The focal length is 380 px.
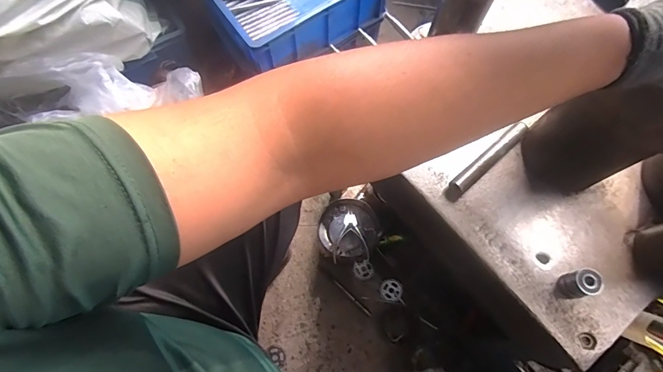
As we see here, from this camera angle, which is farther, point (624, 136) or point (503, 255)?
point (503, 255)

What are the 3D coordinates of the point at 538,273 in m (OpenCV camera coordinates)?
(0.261, 0.110, 0.473)

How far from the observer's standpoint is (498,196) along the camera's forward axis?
0.509m

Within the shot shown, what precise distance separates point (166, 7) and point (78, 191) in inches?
41.44

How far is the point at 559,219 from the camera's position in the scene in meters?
0.497

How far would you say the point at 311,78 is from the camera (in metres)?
0.228

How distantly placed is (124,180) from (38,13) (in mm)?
732

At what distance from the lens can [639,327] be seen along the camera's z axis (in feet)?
1.715

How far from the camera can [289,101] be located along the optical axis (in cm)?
22.7

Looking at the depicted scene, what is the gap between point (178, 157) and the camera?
0.692 ft

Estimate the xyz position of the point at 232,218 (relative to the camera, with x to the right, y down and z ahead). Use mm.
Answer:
(-61, 20, 234)

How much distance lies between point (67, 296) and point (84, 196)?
0.187ft

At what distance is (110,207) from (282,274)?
2.364ft

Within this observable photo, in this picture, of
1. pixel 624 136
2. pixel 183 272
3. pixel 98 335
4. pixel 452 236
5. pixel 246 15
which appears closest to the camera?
pixel 98 335

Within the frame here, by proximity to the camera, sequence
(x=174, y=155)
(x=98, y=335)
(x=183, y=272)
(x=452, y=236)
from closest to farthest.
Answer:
(x=174, y=155)
(x=98, y=335)
(x=183, y=272)
(x=452, y=236)

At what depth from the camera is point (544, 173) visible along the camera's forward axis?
0.499 meters

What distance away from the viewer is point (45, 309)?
0.198 meters

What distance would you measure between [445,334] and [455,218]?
428mm

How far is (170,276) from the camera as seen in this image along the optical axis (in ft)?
1.458

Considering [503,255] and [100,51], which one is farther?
[100,51]

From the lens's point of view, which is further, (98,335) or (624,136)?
(624,136)

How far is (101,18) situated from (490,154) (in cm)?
81.8

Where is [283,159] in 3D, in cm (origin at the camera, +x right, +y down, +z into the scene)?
(-3.0, -1.7, 23.7)
